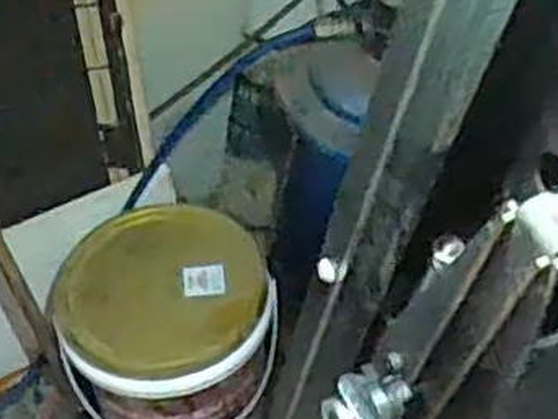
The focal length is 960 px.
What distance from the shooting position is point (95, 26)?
106.3 cm

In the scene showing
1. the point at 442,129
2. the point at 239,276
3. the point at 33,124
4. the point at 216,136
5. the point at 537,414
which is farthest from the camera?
the point at 216,136

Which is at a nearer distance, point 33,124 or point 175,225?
point 33,124

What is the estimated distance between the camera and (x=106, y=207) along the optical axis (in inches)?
49.21

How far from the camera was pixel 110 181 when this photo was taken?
1.249 m

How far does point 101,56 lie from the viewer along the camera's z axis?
3.579 ft

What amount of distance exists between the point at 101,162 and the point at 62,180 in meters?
0.080

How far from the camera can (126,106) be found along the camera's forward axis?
1.185 meters

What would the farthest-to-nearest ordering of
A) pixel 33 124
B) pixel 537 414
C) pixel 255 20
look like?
1. pixel 255 20
2. pixel 33 124
3. pixel 537 414

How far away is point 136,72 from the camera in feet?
3.806

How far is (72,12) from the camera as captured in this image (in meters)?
1.039

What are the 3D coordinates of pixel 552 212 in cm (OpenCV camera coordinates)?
(8.9, 0.1, 31.8)

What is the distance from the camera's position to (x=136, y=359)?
113.0 cm

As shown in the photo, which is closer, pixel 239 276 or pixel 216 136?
pixel 239 276

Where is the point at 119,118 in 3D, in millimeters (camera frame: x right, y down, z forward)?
(-200, -115, 1188)

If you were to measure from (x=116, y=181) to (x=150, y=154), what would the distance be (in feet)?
0.195

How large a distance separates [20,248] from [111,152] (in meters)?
0.170

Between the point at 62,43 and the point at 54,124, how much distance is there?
97 mm

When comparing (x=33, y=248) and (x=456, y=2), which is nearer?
(x=456, y=2)

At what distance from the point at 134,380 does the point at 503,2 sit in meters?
0.929

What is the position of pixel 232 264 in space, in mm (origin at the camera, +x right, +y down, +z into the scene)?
(-59, 70, 1206)

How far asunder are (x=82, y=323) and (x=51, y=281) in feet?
0.389

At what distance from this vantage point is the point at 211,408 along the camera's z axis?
1195 millimetres
